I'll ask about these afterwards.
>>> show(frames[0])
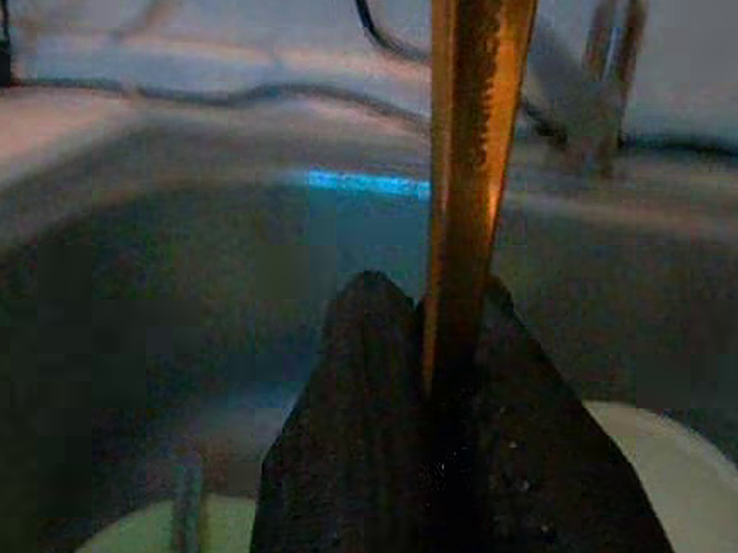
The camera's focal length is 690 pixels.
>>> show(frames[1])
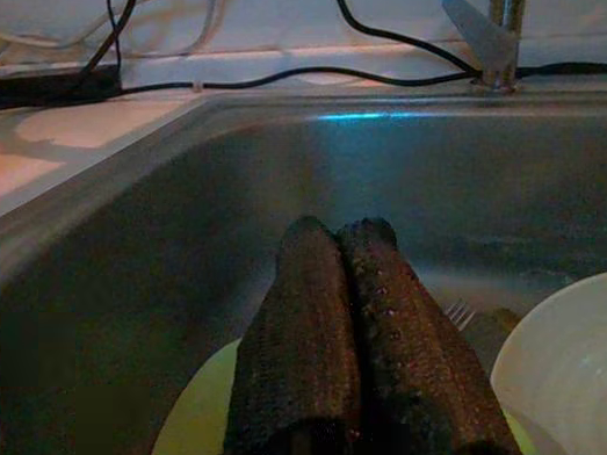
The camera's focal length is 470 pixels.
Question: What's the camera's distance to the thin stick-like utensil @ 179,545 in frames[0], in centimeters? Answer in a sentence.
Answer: From the lens, the thin stick-like utensil @ 179,545 in frames[0] is about 34 cm away.

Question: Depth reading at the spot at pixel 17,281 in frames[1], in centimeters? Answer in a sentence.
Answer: From where the picture was taken, the spot at pixel 17,281 in frames[1] is about 20 cm away.

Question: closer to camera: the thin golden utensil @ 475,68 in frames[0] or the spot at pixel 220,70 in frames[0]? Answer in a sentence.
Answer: Between the thin golden utensil @ 475,68 in frames[0] and the spot at pixel 220,70 in frames[0], the one that comes first in depth is the thin golden utensil @ 475,68 in frames[0].

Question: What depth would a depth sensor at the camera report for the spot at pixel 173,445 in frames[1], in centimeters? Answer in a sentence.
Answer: The spot at pixel 173,445 in frames[1] has a depth from the camera of 29 cm.

